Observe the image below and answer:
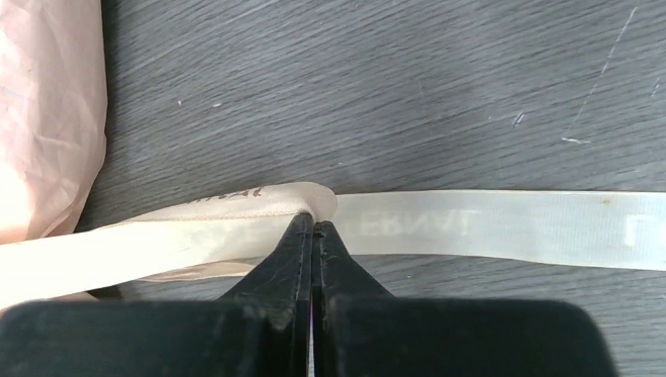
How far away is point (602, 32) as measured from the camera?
0.458 ft

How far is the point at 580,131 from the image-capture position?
0.478 ft

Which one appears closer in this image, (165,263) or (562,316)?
(562,316)

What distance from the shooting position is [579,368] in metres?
0.032

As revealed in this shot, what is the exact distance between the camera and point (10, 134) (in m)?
0.171

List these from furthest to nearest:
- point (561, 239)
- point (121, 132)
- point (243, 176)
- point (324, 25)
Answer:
1. point (121, 132)
2. point (243, 176)
3. point (324, 25)
4. point (561, 239)

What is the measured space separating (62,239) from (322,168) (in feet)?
0.357

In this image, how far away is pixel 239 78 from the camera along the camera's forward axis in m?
0.191

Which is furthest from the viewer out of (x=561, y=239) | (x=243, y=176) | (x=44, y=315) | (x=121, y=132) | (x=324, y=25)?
(x=121, y=132)

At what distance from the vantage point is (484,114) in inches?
6.13

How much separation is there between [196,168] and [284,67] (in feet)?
0.214

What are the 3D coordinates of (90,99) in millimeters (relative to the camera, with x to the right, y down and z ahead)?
(-111, -41, 196)

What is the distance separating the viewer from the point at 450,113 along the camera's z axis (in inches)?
6.31

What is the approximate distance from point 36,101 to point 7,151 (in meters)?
0.023

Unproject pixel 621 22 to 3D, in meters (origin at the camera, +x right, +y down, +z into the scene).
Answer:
(0.090, -0.052, 0.137)

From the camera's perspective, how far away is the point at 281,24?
18.1 cm

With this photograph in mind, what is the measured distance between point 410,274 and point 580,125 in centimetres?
8.0

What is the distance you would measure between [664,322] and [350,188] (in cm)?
11.5

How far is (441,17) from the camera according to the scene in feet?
0.515

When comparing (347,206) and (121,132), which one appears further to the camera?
(121,132)

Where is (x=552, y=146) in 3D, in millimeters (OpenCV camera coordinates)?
(74, -14, 149)

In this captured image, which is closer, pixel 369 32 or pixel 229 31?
pixel 369 32

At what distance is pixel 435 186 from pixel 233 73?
0.328ft
